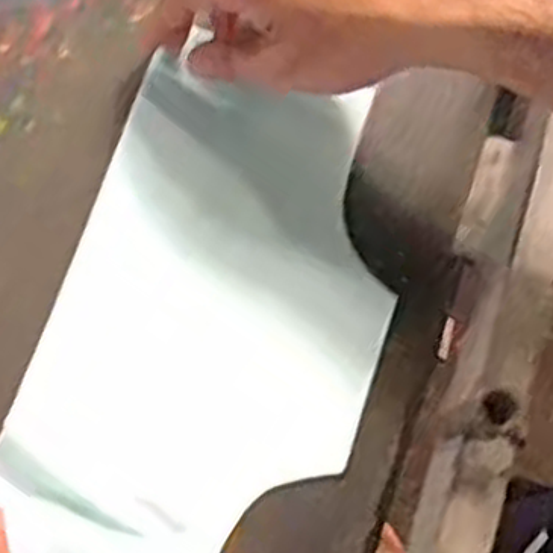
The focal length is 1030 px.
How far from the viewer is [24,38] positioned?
0.571 metres

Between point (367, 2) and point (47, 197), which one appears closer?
point (367, 2)

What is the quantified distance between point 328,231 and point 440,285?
70 millimetres

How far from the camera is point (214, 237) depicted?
0.541 m

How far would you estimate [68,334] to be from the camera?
1.706 ft

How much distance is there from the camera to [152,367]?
1.703 ft

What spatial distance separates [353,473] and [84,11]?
29.5 centimetres

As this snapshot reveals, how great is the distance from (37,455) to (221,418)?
9.5 cm

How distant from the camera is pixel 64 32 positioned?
0.575 meters

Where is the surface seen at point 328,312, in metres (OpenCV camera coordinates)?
(0.026, 0.019, 0.538)

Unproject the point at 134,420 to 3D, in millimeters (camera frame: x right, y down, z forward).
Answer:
(-71, 72, 509)

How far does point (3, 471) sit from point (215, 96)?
228 millimetres

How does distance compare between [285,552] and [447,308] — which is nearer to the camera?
[285,552]

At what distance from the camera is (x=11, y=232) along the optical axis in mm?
538

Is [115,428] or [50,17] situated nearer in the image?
[115,428]

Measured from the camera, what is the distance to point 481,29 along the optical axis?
0.469 meters

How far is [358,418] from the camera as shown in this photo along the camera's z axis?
20.70 inches

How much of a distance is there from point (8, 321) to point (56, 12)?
181 millimetres

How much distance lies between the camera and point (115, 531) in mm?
490

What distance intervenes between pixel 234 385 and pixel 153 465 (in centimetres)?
5.8

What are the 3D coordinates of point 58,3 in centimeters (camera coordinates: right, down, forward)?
(-12.3, -15.3, 58.0)
